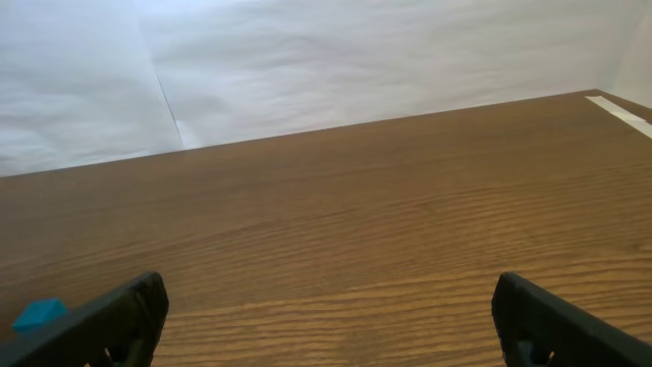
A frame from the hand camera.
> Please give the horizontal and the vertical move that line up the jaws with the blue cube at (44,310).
Jog 10.3 inches to the left and 6.7 inches down.
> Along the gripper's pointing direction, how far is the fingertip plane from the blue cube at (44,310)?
I'd say 5.4 inches.
